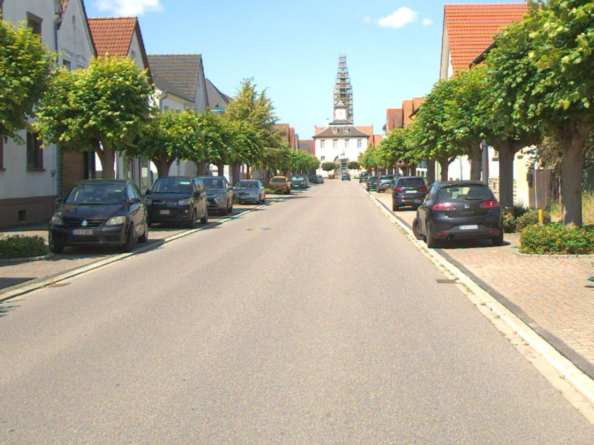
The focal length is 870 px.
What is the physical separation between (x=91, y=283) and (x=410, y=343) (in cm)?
735

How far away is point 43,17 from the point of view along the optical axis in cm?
3052

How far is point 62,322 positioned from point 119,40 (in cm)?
3406

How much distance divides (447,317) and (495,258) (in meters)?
6.98

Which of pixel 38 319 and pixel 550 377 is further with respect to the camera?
pixel 38 319

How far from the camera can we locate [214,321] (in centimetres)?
961

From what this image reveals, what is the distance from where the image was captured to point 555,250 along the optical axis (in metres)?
16.0

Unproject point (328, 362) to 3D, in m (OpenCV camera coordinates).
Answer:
(0.27, 1.12, 7.32)

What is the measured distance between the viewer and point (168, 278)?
14242mm

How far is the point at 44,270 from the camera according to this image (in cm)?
1628

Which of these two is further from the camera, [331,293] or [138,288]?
[138,288]

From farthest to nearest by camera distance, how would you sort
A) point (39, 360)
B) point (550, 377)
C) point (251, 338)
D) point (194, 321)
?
point (194, 321), point (251, 338), point (39, 360), point (550, 377)

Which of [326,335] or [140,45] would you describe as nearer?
[326,335]

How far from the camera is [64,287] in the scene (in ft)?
45.1

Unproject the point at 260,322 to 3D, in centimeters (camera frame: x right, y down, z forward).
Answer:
(-39, 103, 952)

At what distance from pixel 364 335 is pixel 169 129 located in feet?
87.8

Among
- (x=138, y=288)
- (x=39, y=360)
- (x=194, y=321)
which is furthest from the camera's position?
(x=138, y=288)

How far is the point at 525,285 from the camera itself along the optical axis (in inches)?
483

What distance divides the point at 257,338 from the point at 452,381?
2418 mm

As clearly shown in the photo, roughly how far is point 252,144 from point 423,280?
43452 mm

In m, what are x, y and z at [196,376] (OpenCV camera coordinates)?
(-0.78, 1.16, 6.96)

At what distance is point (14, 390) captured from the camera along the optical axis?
22.1 ft

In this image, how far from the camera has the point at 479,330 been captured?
29.2 feet
